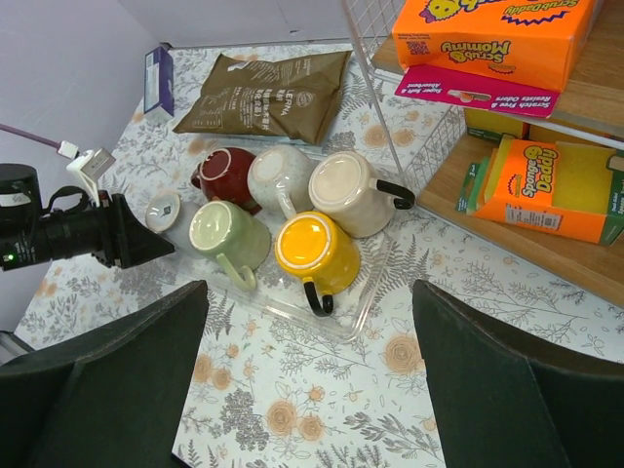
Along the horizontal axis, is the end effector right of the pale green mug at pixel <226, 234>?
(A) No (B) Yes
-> (B)
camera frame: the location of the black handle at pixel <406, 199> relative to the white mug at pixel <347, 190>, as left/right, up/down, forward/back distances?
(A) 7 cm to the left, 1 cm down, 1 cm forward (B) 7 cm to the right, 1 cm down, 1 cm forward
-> (B)
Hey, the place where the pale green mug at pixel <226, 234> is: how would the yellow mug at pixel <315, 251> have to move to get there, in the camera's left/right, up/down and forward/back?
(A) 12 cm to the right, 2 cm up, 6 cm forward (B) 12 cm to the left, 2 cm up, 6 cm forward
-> (B)
